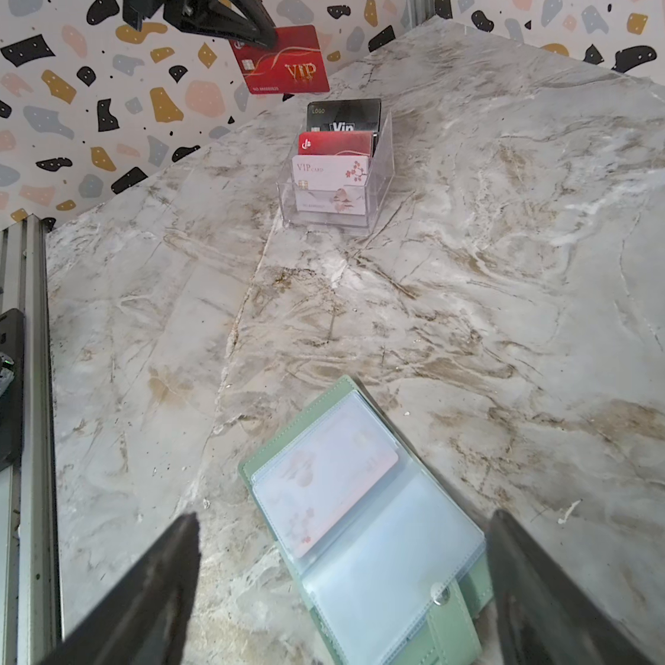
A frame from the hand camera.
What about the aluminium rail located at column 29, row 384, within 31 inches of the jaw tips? yes
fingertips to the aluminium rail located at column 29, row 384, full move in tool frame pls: left 11.9 inches, down 6.0 inches, forward 10.1 inches
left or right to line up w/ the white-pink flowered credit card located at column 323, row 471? left
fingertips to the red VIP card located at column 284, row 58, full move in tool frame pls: left 1.8 inches, up 4.4 inches, forward 13.2 inches
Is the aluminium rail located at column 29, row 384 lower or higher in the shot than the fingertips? higher
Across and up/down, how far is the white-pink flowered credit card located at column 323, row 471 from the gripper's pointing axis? left 0.4 inches, down 5.0 inches
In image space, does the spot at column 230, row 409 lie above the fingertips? yes
